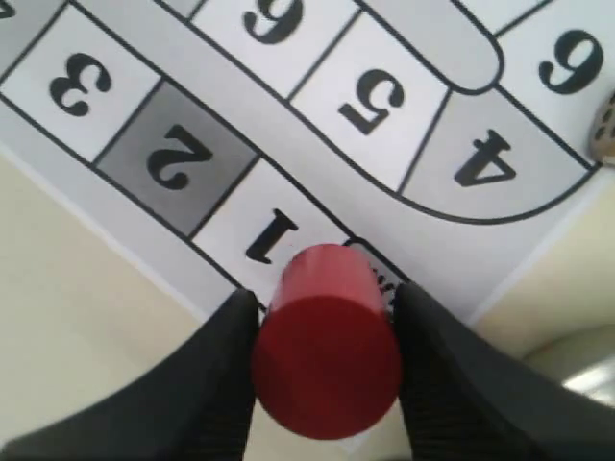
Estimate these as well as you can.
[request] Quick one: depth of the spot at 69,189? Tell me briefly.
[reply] I'd say 18.6cm.
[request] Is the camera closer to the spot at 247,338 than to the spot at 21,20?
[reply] Yes.
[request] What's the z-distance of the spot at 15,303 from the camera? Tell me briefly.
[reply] It's about 19.1cm away.
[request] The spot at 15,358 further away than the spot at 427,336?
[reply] Yes.
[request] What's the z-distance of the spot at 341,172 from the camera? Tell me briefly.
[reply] I'd estimate 18.1cm.
